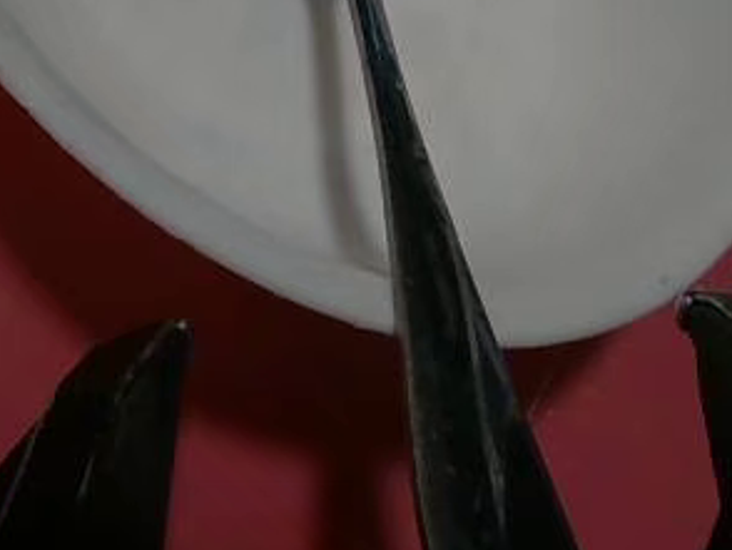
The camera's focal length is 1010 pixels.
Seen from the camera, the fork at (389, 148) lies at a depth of twelve centimetres.
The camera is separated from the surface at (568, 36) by eighteen centimetres.
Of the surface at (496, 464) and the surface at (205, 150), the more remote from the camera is the surface at (205, 150).
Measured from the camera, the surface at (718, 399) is ten centimetres away.
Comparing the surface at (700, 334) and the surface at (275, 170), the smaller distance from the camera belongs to the surface at (700, 334).
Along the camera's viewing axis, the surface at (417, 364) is ten centimetres out.
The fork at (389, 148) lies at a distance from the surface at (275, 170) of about four centimetres.
